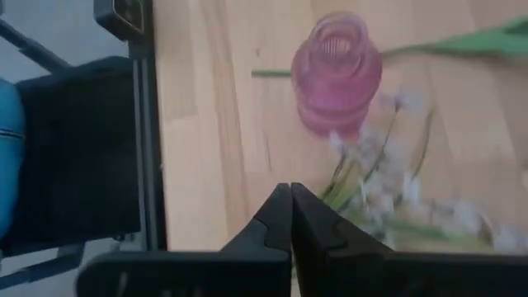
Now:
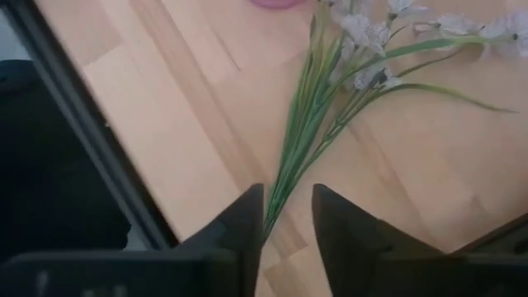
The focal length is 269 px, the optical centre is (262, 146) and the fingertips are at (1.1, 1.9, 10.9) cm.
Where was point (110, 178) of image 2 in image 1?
[144, 211]
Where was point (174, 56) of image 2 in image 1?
[227, 139]
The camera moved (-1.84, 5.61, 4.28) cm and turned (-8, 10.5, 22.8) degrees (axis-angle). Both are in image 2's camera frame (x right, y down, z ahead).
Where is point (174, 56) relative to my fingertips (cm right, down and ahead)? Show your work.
Match in image 1: (227, 139)
Lens distortion: small
Corrected for the turn = (227, 139) rotated by (8, -10.5, -22.8) degrees = (168, 126)
Shift in y = 126 - 56 = 70 px
Pixels from centre = 126 - 146 = -20 px
Depth = (focal length × move down - pixels from centre × move ahead) / shift = (269 × 5.61 - (-20) × 4.28) / 70 = (1509.09 - (-85.6)) / 70 = 1594.69 / 70 = 22.8 cm
Right of the camera = (x - centre x) × depth / focal length = (174 - 262) × 22.8 / 269 = -7.5 cm
Down from the camera = (y - centre y) × depth / focal length = (56 - 146) × 22.8 / 269 = -7.6 cm
From the fingertips = (right, down, depth) - fingertips = (-7.5, -7.6, 22.8) - (1.1, 1.9, 10.9) = (-8.6, -9.5, 11.9) cm
Between the fingers? no
